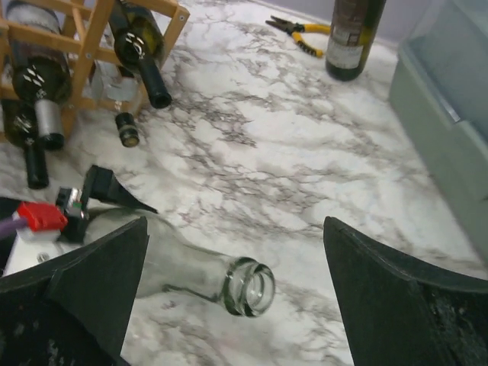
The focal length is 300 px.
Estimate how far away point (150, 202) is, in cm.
50.4
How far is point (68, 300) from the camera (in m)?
0.08
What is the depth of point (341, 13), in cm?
44.8
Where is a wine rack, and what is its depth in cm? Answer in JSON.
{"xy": [87, 49], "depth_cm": 43.2}
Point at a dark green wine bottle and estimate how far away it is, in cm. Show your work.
Location: (138, 37)
Endpoints: (118, 58), (163, 49)
Apparent size = √((163 − 118)² + (58 − 49)²) = 46 px
Physical size ≈ 6.5 cm
Depth = focal length × physical size / apparent size = 300 × 6.5 / 46 = 42.4 cm
